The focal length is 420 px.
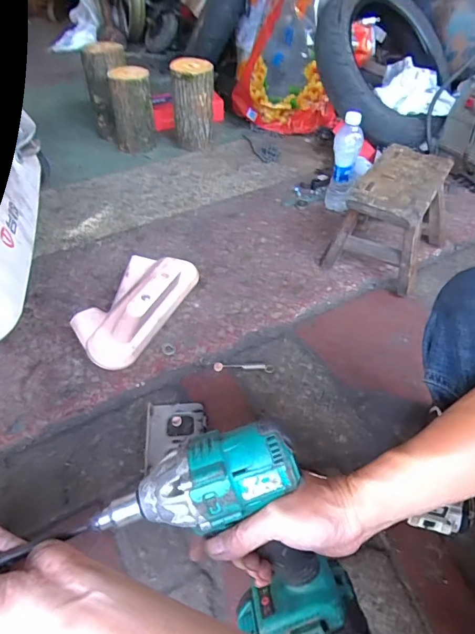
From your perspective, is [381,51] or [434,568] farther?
[381,51]

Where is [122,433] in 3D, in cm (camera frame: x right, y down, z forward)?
(-17.7, 17.9, 64.6)

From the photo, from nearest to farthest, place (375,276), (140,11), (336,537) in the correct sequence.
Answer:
(336,537), (375,276), (140,11)

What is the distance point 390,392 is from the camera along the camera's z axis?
0.71 meters

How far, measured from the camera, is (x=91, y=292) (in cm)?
85.9

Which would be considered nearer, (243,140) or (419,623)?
(419,623)

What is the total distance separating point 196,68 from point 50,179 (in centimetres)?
50.3

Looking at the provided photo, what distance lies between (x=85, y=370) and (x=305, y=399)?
374mm

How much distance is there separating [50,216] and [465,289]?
97.0 cm

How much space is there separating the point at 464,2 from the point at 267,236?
1.03 meters

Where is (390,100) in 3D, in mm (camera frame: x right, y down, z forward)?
(414, -586, 1144)

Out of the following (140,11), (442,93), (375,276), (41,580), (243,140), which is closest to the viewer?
(41,580)

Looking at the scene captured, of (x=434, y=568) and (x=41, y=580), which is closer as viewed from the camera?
(x=41, y=580)

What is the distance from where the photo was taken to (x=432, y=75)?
112.9 cm

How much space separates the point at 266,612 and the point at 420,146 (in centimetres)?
120.9

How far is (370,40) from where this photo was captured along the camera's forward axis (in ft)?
4.07

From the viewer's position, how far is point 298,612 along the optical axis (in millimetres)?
358

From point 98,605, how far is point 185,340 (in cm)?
51.6

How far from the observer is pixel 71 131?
4.575 ft

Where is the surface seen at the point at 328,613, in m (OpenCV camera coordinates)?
(0.077, 0.249, 0.354)

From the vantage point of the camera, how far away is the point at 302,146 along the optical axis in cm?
132.0

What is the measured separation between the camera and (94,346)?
27.46 inches

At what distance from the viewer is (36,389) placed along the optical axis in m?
0.69
